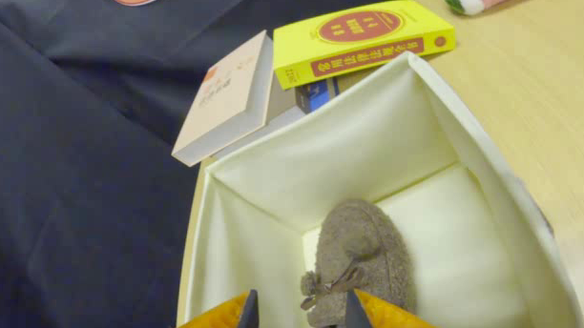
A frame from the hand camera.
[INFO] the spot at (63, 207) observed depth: 0.646 m
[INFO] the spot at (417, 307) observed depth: 0.232 m
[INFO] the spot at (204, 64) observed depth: 0.774 m
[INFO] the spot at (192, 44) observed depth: 0.723 m
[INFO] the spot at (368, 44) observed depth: 0.377 m
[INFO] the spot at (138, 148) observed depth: 0.843 m
